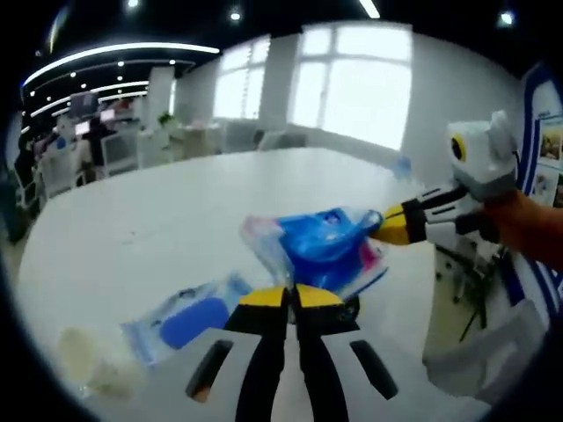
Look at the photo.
Estimate the distance from the camera to the point at 161,108. 3.83m
Checking: how far is the point at 385,182 from the point at 334,124? 1.57m
Q: distance between the point at 272,193 and the point at 315,93? 2.34m
What's the depth to the point at 413,182? 1.27m
How far from the camera would you say the point at 385,182 is? 1.05m
Depth reading at the point at 315,93? 2.31m
Report the depth value at the point at 334,124. 2.29m
